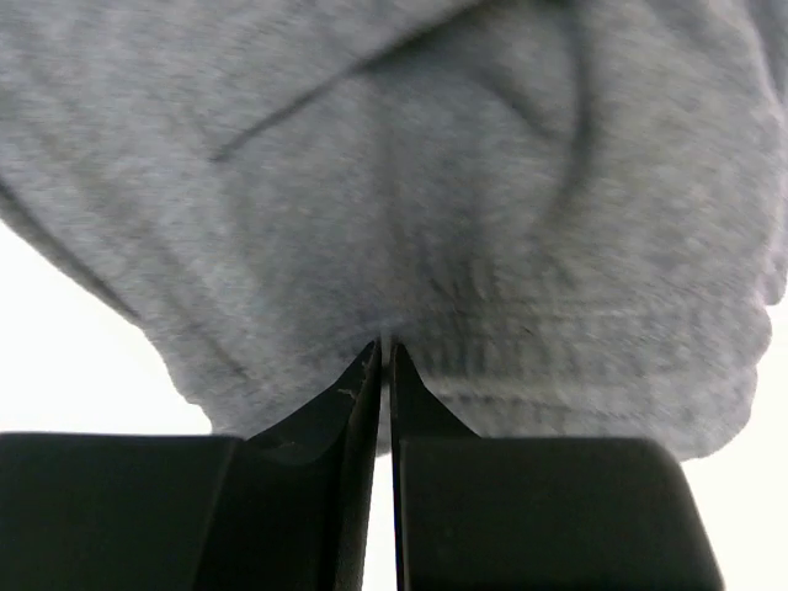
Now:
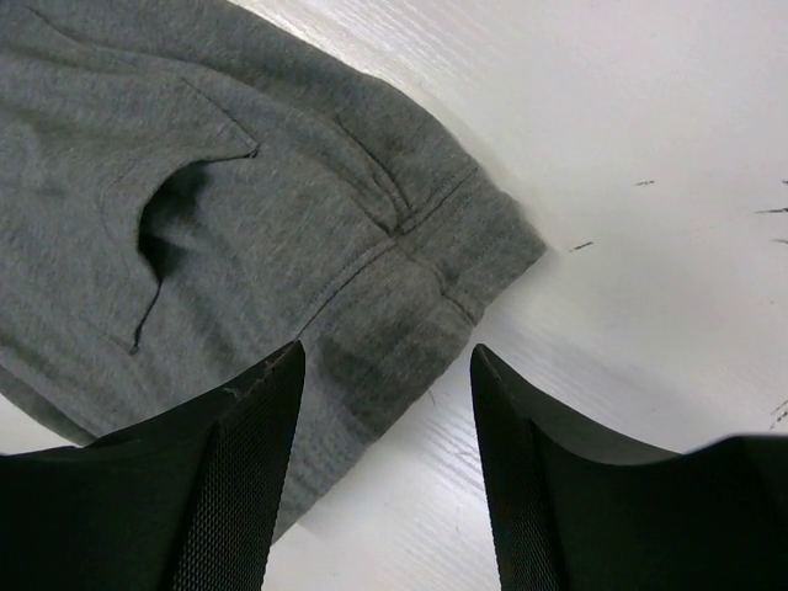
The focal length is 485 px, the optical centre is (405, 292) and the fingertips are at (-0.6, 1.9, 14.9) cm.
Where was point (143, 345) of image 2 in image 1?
[246, 156]
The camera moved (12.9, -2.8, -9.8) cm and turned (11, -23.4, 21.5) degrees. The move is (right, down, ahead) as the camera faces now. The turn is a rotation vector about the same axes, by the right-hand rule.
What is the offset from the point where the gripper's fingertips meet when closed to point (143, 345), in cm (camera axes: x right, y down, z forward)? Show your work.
Match in image 1: (246, 156)
Lens distortion: small
Corrected for the turn = (246, 156) rotated by (-11, 23.4, -21.5) degrees = (429, 283)
Parallax in x = 429 - 143 = 286 px
Pixels from centre = 429 - 405 = 24 px
Depth = (focal length * move right - pixels from centre * move ahead) / parallax = (485 * 12.9 - 24 * (-9.8)) / 286 = (6256.5 - (-235.2)) / 286 = 6491.7 / 286 = 22.7 cm
Right of the camera = (x - centre x) * depth / focal length = (143 - 405) * 22.7 / 485 = -12.3 cm
Down from the camera = (y - centre y) * depth / focal length = (345 - 292) * 22.7 / 485 = 2.5 cm
Offset = (right, down, depth) - fingertips = (-12.3, 2.5, 22.7) - (-0.6, 1.9, 14.9) = (-11.7, 0.6, 7.8) cm
Between the fingers? no
